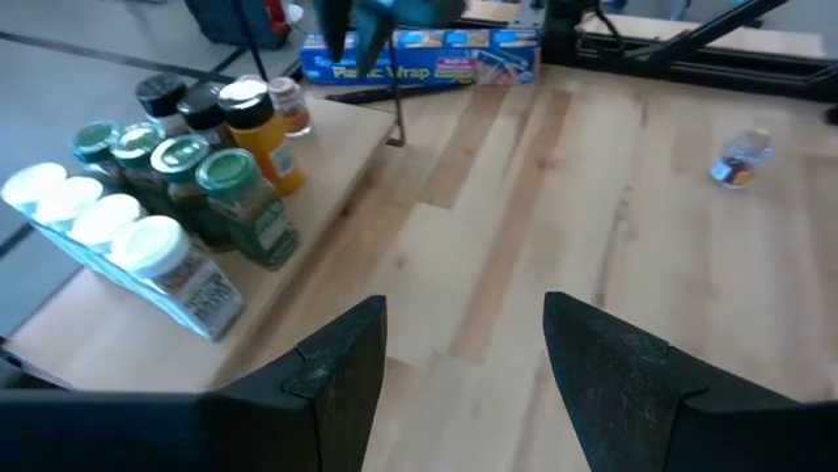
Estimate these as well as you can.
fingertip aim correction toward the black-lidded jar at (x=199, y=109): left by 8.3 inches, then up by 1.4 inches
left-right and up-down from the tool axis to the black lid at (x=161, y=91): left by 10.0 inches, then up by 2.0 inches
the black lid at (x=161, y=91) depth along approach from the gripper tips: 12.4 inches
